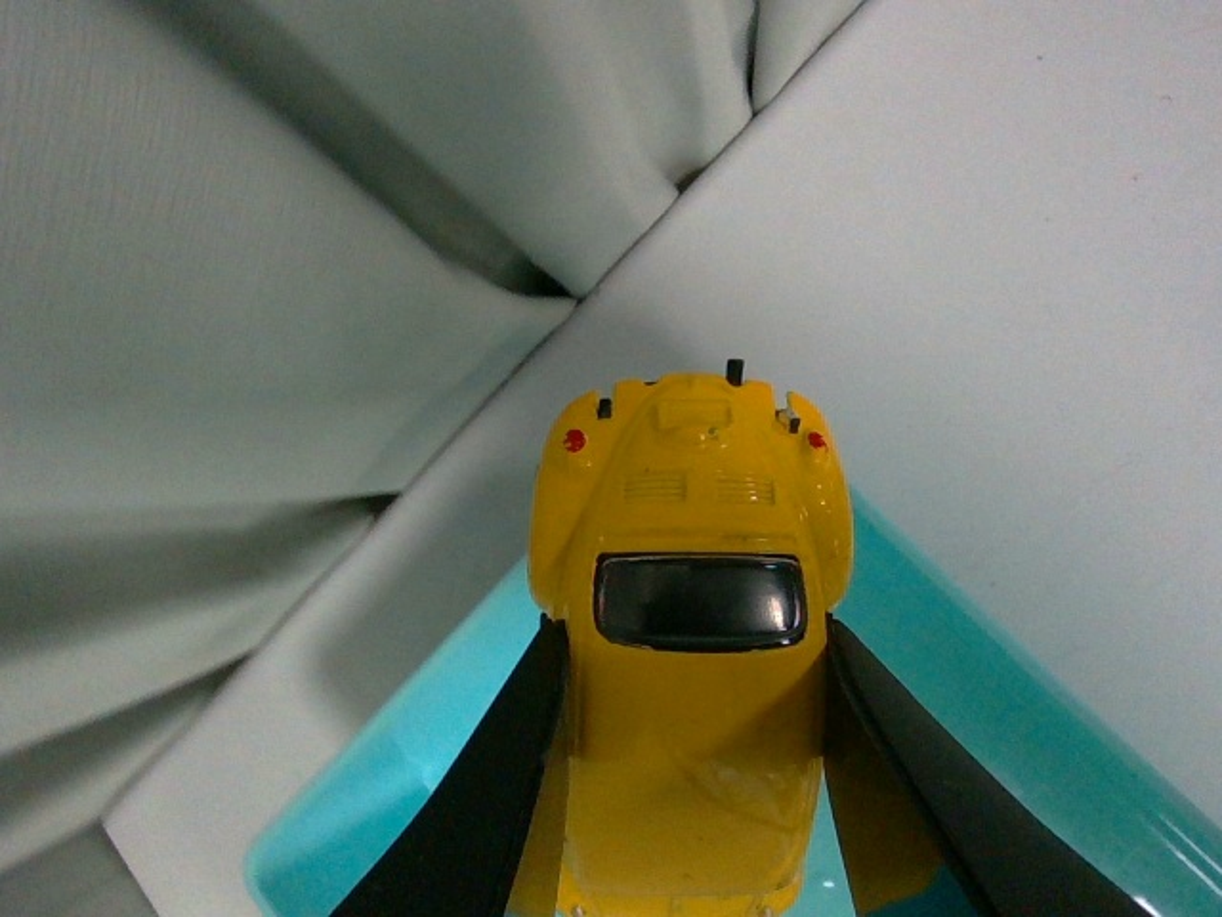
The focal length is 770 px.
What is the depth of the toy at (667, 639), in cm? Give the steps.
Real size: about 3.0 cm
Opposite edges: (569, 639), (825, 639)
Size in pixels = 825 - 569 = 256 px
Distance from the camera = focal length * real size / size in pixels = 770 * 3.0 / 256 = 9.0 cm
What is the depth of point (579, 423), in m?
0.105
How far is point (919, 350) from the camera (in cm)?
31.2
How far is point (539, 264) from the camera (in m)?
0.274
